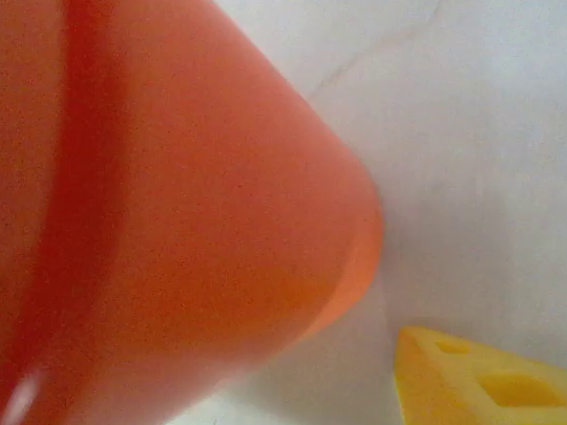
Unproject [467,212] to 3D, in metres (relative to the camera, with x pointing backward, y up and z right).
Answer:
(-0.094, 0.000, 0.042)

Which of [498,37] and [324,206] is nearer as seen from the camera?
[324,206]

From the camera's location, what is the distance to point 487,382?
7.2cm

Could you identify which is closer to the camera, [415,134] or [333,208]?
[333,208]

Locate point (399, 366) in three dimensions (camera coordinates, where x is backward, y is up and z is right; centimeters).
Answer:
(-9.2, -3.4, 2.6)

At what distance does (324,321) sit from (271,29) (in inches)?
3.17

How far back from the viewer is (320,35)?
0.360 ft

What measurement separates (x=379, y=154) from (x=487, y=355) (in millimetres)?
50

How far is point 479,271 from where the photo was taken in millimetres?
92

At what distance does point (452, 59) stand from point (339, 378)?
81mm

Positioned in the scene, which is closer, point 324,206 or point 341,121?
point 324,206

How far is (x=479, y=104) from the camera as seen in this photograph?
94 mm

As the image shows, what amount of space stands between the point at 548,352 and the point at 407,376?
0.097 ft

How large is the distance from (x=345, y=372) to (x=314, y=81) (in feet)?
0.24

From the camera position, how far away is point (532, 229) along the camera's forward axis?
0.292 feet

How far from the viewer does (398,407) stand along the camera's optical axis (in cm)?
9.6

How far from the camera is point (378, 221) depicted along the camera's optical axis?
0.10 metres

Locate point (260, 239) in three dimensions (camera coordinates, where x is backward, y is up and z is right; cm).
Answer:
(-5.0, -0.3, -0.3)

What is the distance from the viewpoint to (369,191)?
9.4 centimetres

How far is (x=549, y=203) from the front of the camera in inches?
3.47

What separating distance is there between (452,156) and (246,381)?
0.08m
